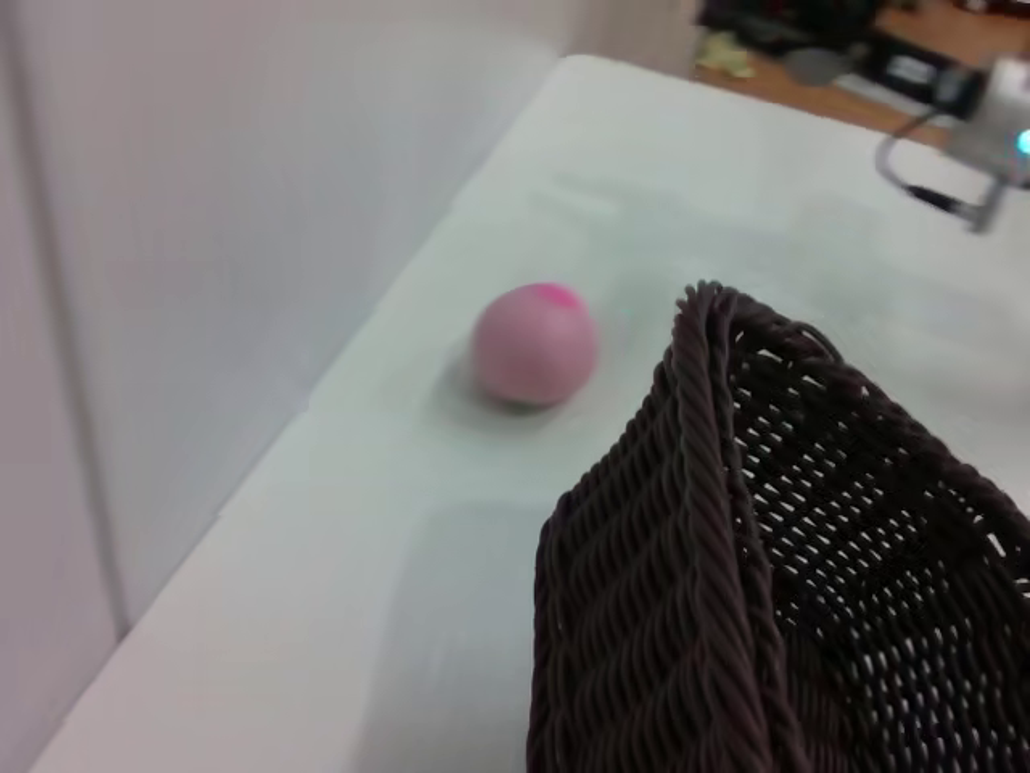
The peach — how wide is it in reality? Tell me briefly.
The span of the peach from edge to edge is 0.066 m.
